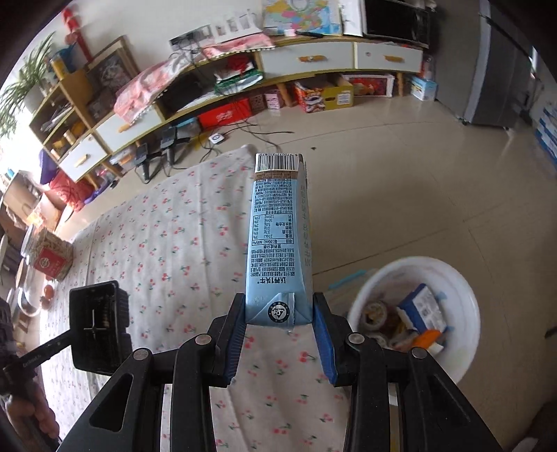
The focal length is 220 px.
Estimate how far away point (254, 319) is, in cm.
10.0
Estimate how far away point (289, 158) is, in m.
0.141
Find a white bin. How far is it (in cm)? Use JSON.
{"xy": [414, 313], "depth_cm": 24.6}
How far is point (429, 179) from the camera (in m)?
0.642
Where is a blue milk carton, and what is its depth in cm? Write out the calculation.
Position in the image: (278, 240)
Edges: (249, 241), (310, 241)
Apparent span = 310 - 249 = 61 px
True span ≈ 3.3 cm
Depth = focal length * true span / apparent span = 220 * 3.3 / 61 = 11.9 cm
